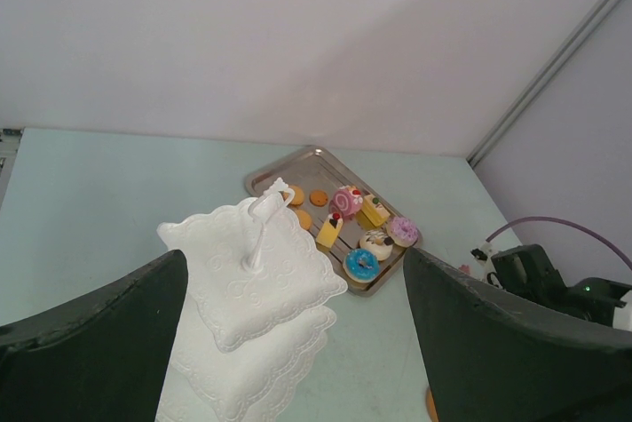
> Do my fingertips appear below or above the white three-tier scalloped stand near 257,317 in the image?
above
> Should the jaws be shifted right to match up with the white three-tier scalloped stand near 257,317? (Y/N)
N
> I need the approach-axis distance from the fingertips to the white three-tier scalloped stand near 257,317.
68 millimeters
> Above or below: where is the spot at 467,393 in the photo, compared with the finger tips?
below
